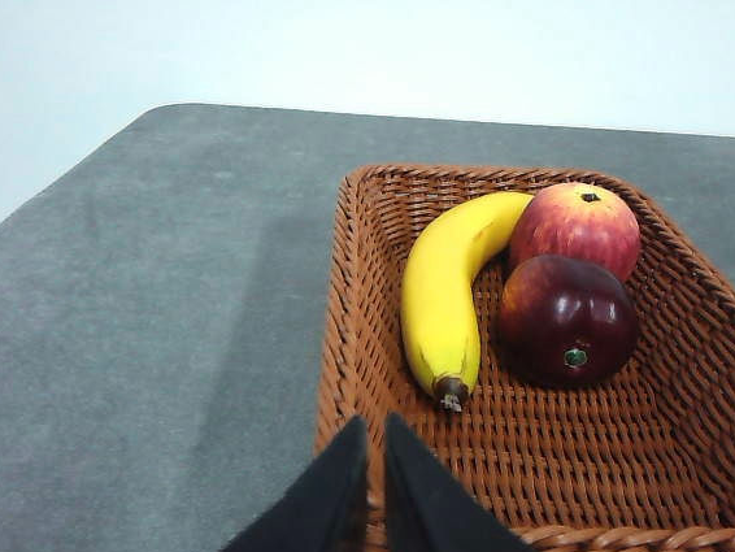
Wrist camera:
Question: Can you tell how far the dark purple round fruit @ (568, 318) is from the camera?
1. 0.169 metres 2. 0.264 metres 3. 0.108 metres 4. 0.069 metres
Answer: 2

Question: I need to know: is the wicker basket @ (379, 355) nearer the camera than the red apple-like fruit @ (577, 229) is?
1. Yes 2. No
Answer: 1

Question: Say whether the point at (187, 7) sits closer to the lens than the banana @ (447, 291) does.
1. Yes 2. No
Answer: 2

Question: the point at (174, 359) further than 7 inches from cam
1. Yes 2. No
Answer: 1

